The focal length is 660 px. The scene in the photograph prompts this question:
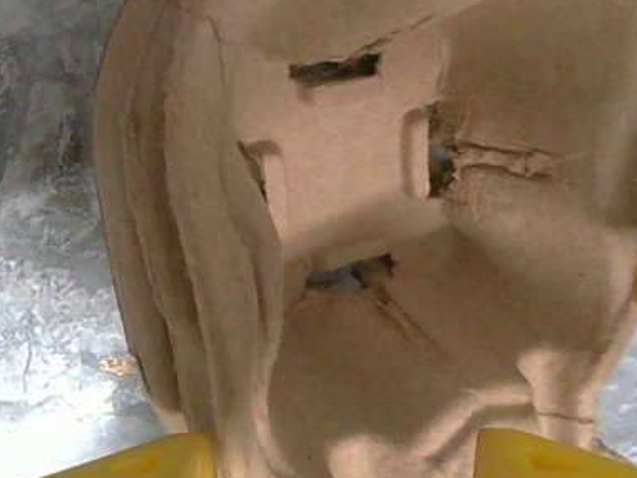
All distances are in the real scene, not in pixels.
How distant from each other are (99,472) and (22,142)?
0.070 meters

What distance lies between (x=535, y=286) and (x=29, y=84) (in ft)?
0.359

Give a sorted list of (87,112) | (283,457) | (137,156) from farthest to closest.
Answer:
(87,112)
(283,457)
(137,156)

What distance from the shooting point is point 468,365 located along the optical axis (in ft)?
0.440

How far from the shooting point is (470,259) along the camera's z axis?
15.1 cm

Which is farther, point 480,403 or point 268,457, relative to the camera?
point 480,403

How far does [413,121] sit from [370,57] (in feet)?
0.059

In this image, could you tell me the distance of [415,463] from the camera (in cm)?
11.9

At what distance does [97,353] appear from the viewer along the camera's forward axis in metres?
0.141

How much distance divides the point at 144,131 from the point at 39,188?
2.07 inches

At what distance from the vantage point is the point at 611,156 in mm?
128

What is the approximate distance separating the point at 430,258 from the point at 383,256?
1.1 centimetres

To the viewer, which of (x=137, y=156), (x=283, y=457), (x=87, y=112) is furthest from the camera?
(x=87, y=112)

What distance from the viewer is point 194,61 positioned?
0.080 metres

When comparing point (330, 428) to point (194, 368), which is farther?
point (330, 428)

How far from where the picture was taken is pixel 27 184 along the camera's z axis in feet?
0.409

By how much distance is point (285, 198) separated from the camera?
138mm

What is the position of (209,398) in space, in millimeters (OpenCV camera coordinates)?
(-15, 23, 94)

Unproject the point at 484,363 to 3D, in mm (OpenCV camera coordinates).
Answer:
(34, 26, 135)

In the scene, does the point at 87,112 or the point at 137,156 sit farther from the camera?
the point at 87,112

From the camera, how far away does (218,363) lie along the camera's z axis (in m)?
0.091

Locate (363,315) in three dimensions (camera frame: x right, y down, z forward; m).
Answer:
(0.010, 0.016, 0.143)

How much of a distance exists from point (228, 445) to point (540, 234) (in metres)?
0.081
